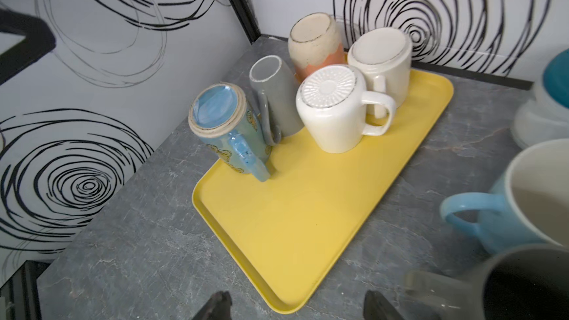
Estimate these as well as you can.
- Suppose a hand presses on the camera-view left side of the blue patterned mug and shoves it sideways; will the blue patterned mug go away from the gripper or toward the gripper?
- toward the gripper
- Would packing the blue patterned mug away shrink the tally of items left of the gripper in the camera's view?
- yes
